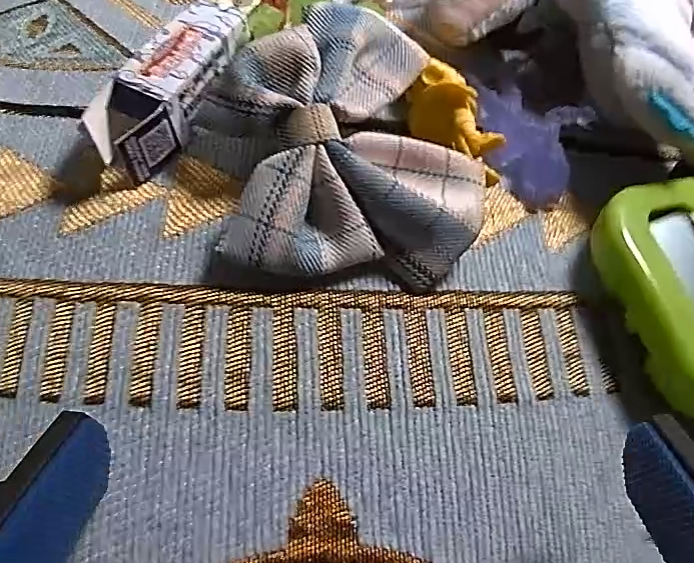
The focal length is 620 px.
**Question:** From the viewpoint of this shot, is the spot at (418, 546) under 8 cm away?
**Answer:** No

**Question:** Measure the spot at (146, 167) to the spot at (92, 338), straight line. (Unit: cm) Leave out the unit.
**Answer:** 4.8

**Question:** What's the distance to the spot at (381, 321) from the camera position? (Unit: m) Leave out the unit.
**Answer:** 0.148

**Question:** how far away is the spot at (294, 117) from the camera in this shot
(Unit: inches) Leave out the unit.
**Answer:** 5.7

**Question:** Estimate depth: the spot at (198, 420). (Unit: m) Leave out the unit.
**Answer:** 0.128

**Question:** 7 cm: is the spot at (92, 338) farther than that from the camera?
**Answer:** Yes

